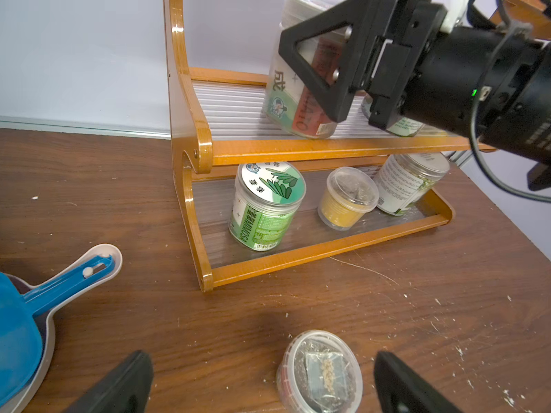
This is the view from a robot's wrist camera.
the surface at x=414, y=60 z distance from camera ... 5.8 in.
est. distance the surface at x=386, y=342 to the surface at x=259, y=101 ... 12.7 in.
the surface at x=386, y=342 depth estimate ... 11.9 in.
depth of the surface at x=115, y=326 ... 8.7 in.
the surface at x=70, y=182 rearward offset from the surface at x=259, y=101 ... 1.7 in.
the surface at x=13, y=128 depth (from camera) ... 13.4 in.
d(the surface at x=115, y=326, the surface at x=418, y=281) ... 16.8 in.
3D distance between the surface at x=13, y=128 and the surface at x=414, y=60 ... 20.9 in.
